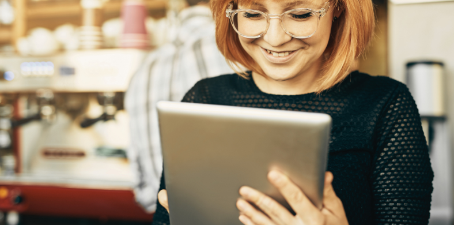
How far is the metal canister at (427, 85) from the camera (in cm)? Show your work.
Edges: (425, 61), (425, 116)
Physical span ≈ 21.4 cm
Span in the image = 116 - 61 = 55 px
Focal length ≈ 330 px
Distance = focal length × physical span / span in the image = 330 × 21.4 / 55 = 128.4 cm
